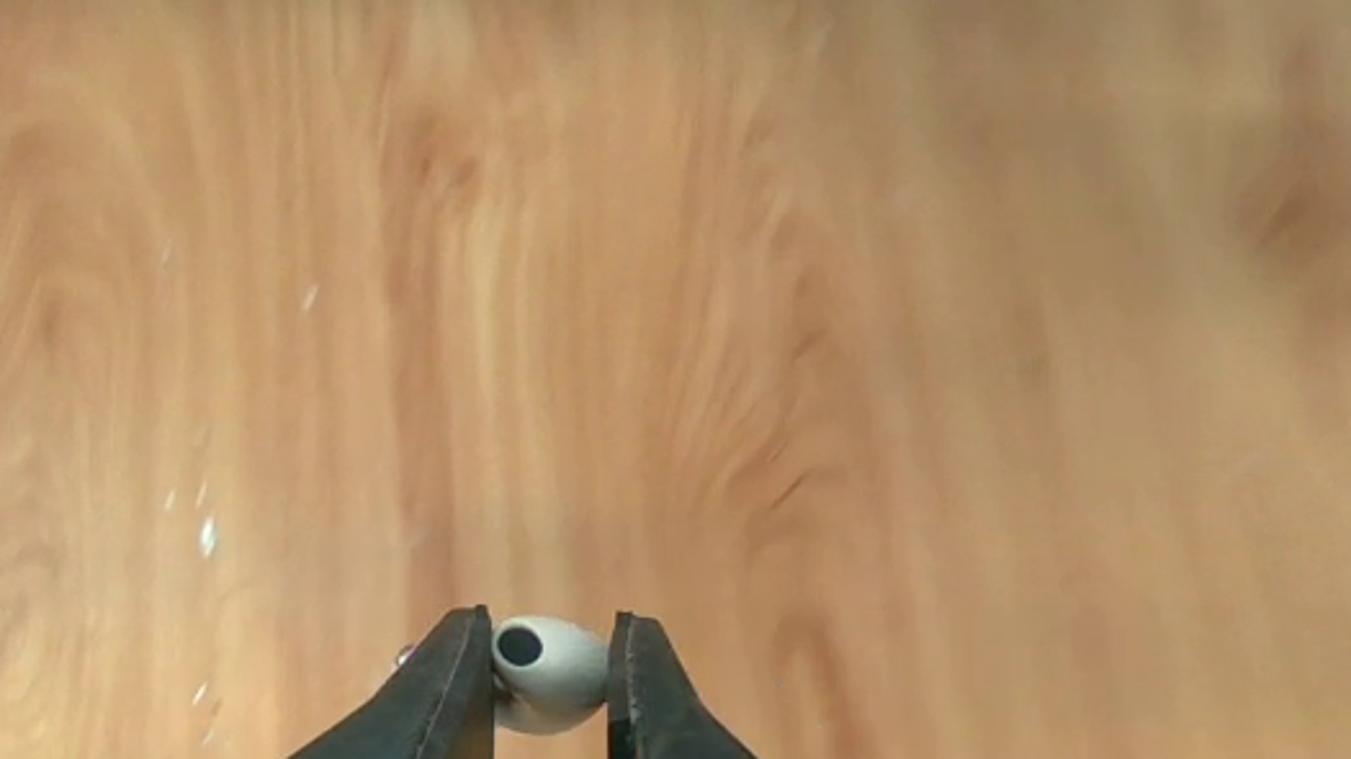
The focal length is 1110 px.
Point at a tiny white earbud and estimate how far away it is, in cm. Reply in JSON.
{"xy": [549, 652], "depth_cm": 12.8}
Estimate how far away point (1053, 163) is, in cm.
34.7
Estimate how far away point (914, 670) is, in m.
0.286
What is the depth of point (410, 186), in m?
0.310
